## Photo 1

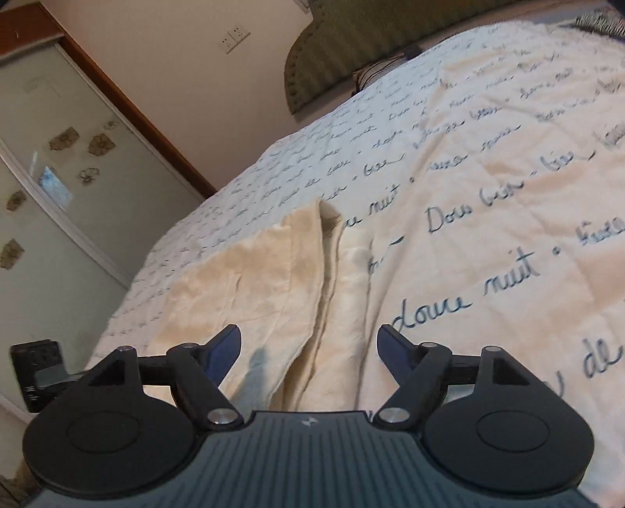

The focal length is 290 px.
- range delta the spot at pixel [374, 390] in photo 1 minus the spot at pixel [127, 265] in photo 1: -1050 mm
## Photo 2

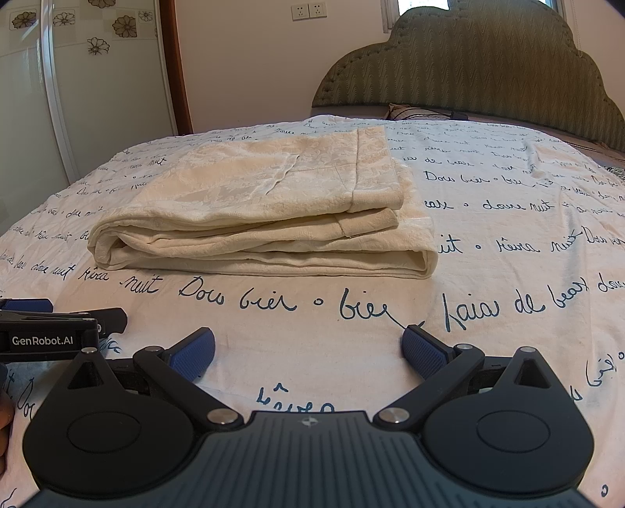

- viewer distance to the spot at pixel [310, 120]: 646 mm
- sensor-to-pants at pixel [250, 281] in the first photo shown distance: 210 mm
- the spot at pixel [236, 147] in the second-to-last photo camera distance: 1568 mm
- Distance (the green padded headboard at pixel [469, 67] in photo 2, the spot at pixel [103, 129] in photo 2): 1701 mm
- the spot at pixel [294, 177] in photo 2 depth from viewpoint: 243 mm
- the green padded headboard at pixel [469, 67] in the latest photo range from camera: 1027 mm
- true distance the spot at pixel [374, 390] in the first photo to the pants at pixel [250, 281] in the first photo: 122 mm
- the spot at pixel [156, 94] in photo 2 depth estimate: 1209 mm
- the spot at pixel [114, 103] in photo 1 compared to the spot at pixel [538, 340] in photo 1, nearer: the spot at pixel [538, 340] in photo 1
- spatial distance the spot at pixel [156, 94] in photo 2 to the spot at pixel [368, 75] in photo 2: 1104 mm
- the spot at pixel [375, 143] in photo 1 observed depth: 328 mm
